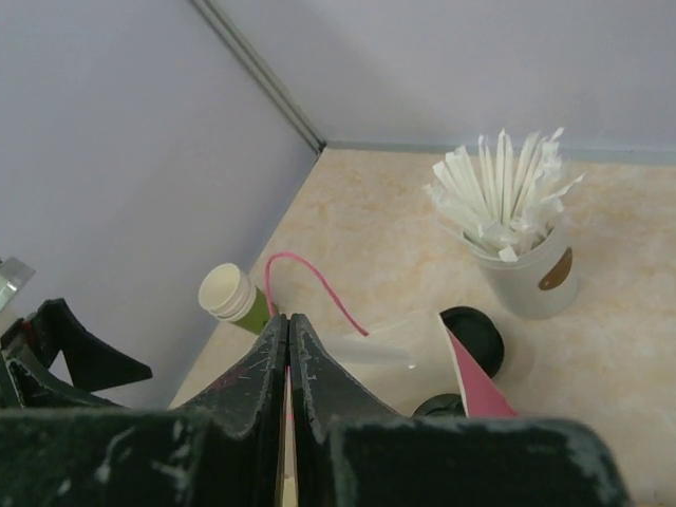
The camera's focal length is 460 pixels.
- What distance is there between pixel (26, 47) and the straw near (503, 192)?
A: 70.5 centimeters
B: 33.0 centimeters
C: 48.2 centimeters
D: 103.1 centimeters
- A
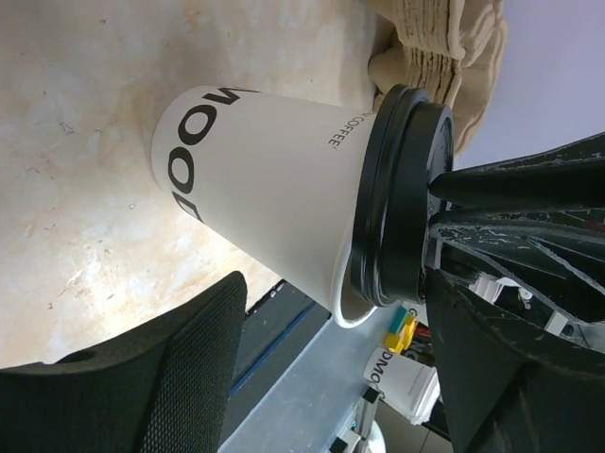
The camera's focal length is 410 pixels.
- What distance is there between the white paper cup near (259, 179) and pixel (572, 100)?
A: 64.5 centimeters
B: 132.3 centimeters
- A
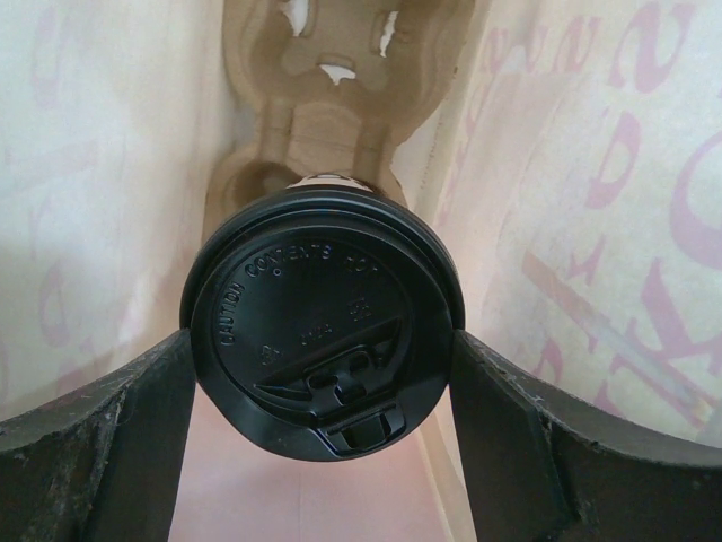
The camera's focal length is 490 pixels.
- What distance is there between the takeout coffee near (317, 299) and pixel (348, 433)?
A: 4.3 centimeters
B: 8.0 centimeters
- A
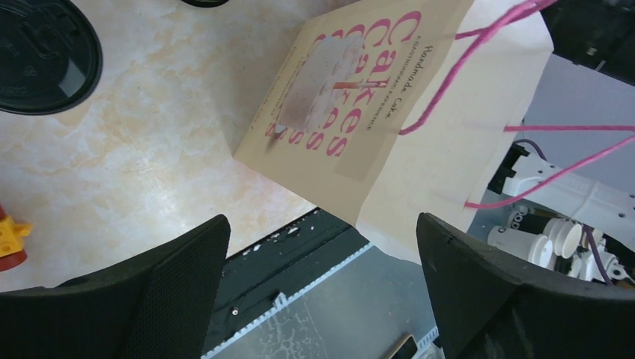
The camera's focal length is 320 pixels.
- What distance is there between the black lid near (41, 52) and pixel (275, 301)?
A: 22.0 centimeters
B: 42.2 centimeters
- B
